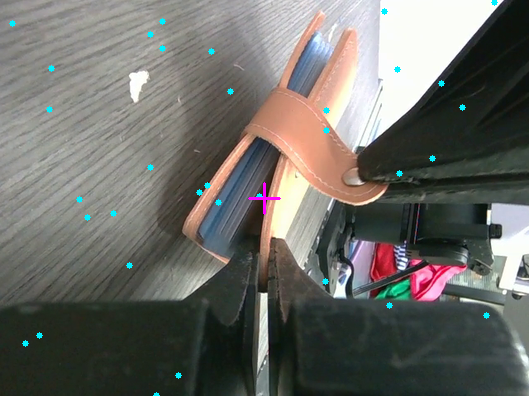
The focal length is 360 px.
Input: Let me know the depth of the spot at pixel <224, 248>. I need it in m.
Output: 0.126 m
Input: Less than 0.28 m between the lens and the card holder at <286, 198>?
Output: yep
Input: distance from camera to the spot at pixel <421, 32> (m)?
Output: 0.537 m
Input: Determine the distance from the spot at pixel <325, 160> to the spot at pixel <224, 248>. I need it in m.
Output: 0.047 m
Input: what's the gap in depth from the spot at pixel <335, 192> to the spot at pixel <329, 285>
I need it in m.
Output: 0.224 m
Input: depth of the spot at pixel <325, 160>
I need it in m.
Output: 0.126 m
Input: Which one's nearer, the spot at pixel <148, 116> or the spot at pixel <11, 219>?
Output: the spot at pixel <11, 219>
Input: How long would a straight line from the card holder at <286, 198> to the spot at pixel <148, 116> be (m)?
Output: 0.062 m
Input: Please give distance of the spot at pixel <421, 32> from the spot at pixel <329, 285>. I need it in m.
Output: 0.423 m
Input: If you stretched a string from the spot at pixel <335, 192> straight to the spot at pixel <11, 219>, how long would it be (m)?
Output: 0.094 m
